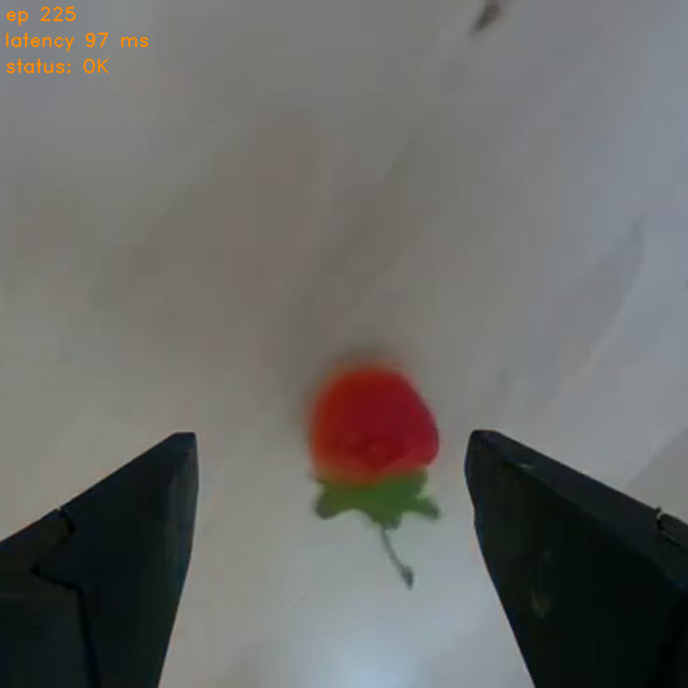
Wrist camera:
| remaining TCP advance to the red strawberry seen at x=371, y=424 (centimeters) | 2.2 |
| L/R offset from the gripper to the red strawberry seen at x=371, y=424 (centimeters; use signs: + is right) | +1.4 |
